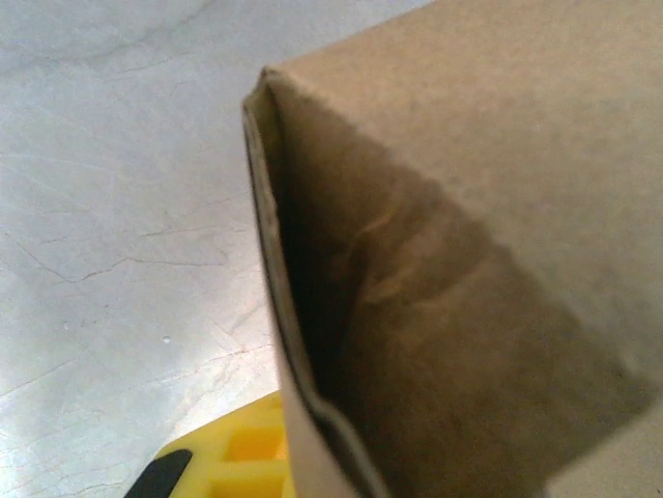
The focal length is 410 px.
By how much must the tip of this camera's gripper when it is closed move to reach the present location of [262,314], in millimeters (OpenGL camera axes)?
(-47, -12, -204)

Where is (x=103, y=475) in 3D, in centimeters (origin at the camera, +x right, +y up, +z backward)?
(-15.3, -15.5, -27.7)

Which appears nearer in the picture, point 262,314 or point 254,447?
point 254,447

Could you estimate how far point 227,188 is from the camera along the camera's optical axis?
271mm

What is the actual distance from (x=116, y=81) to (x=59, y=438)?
0.748 feet

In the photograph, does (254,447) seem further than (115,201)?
No

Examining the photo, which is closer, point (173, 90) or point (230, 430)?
point (230, 430)

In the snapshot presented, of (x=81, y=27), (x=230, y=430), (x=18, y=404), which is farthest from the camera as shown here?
(x=18, y=404)

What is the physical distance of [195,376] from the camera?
287 millimetres

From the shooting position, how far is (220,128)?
26.2cm

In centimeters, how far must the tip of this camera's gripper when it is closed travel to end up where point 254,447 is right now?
2.4

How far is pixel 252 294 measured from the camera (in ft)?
0.955

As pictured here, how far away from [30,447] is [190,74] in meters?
0.256

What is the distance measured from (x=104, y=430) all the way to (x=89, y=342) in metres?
0.063

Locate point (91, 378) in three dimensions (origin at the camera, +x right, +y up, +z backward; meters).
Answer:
(-0.152, -0.083, -0.262)

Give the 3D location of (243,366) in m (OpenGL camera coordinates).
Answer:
(-0.060, -0.086, -0.300)

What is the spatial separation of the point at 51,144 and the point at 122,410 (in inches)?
6.89

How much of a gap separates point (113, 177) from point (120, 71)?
62mm

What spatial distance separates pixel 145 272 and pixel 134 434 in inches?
4.54

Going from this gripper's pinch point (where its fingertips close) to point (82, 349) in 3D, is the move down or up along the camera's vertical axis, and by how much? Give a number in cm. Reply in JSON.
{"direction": "down", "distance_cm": 2.8}

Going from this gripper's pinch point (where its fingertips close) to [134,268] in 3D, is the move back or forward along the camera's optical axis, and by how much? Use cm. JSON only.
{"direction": "forward", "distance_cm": 16.6}

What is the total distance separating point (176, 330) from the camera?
276mm

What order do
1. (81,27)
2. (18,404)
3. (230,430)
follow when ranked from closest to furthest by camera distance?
(230,430) → (81,27) → (18,404)

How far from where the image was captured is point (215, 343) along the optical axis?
28.8 cm

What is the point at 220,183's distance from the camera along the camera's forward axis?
26.8 cm

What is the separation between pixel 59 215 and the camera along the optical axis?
238 mm

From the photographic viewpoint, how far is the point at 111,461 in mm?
277
